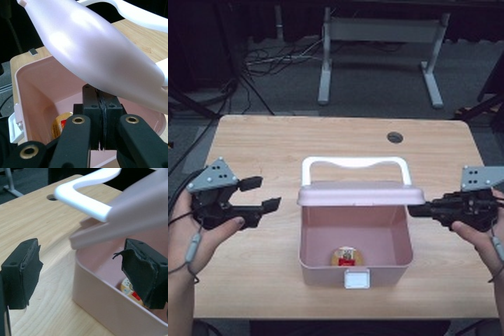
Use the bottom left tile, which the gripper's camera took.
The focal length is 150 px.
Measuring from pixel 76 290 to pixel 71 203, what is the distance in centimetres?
15.9

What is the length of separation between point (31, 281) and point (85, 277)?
0.445 ft

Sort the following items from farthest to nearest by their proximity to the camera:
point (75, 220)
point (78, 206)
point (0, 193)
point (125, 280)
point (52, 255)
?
point (0, 193) → point (75, 220) → point (52, 255) → point (125, 280) → point (78, 206)

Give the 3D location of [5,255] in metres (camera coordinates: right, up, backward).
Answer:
(-0.188, -0.009, -0.348)

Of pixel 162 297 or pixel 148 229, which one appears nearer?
pixel 162 297

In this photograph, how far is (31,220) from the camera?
0.451 m

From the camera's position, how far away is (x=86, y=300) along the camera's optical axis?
25.7 cm

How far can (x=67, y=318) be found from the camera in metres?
0.276

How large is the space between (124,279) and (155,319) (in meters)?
0.172

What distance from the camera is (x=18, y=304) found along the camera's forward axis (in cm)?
7.7

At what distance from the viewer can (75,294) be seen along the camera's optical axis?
0.273m

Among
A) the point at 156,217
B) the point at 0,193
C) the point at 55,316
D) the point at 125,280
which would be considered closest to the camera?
the point at 156,217

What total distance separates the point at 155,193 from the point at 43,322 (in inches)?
10.13

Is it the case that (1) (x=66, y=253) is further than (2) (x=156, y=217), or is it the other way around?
(1) (x=66, y=253)

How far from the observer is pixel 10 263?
73mm

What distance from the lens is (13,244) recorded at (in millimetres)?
376

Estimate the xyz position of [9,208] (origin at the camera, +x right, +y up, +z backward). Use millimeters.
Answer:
(-246, 145, -477)

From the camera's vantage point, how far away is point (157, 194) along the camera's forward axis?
0.111 meters

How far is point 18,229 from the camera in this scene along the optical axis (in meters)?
0.413

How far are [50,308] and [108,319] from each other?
0.109 m

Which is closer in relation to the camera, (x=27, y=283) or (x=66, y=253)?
(x=27, y=283)

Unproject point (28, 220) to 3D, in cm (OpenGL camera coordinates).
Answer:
(-16.9, 9.8, -44.9)

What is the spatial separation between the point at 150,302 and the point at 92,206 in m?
0.101
